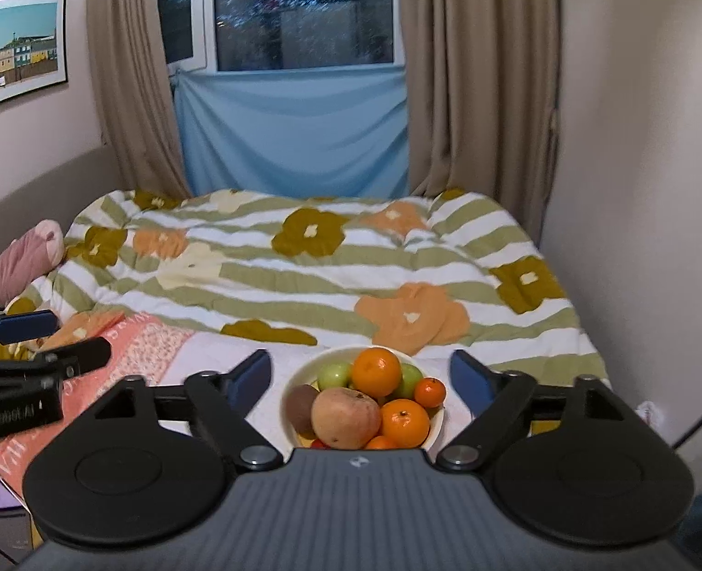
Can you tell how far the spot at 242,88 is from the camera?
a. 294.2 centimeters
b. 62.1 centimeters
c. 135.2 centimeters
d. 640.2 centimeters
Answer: c.
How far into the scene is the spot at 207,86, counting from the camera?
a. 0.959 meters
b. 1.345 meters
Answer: b.
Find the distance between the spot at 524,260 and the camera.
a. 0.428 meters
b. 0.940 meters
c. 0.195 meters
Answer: b.
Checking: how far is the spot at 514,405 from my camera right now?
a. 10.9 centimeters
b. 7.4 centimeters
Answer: b.
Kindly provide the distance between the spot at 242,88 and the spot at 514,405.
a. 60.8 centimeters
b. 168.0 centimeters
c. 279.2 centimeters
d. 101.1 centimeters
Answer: b.
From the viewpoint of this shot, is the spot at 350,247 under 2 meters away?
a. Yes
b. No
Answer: a.
